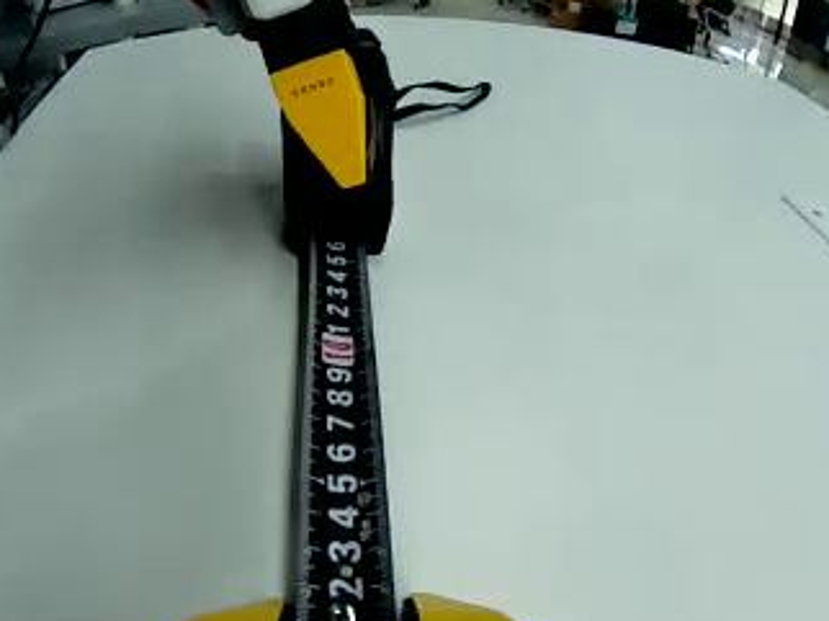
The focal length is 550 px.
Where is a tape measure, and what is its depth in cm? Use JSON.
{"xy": [348, 583], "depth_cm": 11.6}
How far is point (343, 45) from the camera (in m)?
0.17
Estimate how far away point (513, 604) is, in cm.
12.9
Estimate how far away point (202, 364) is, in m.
0.18
